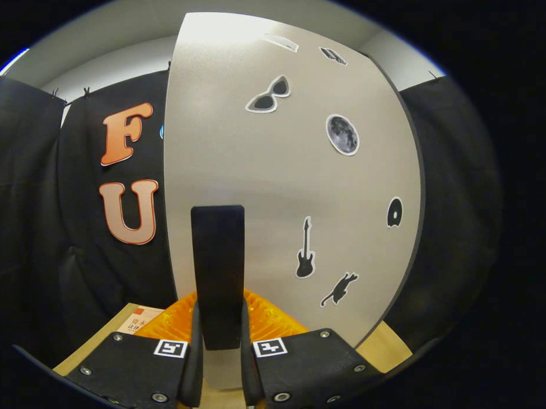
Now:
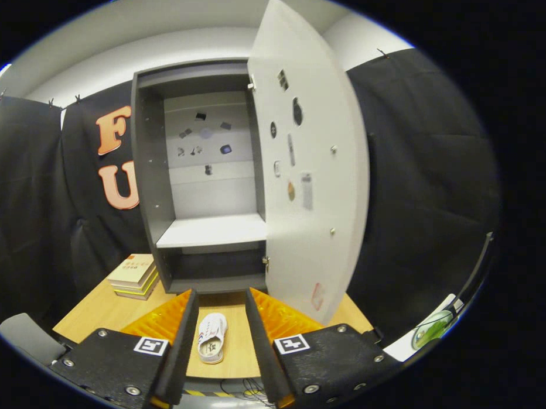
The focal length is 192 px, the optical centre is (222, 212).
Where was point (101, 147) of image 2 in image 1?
[105, 155]
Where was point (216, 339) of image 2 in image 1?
out of view
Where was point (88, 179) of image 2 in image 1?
[86, 196]
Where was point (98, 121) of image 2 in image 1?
[106, 120]
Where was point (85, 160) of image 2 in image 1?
[84, 170]
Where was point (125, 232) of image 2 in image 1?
[132, 272]
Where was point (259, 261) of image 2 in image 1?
hidden
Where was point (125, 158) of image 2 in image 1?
[138, 176]
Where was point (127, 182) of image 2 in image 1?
[137, 209]
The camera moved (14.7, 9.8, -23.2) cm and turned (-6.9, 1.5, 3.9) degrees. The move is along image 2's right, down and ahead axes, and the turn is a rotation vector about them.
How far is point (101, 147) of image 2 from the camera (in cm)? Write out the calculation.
In image 1: (105, 155)
Lens distortion: too large to triangulate
Depth by eye ≈ 84.2 cm
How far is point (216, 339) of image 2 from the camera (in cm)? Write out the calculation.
In image 1: out of view, so can't triangulate
Depth by eye ≈ 38.7 cm
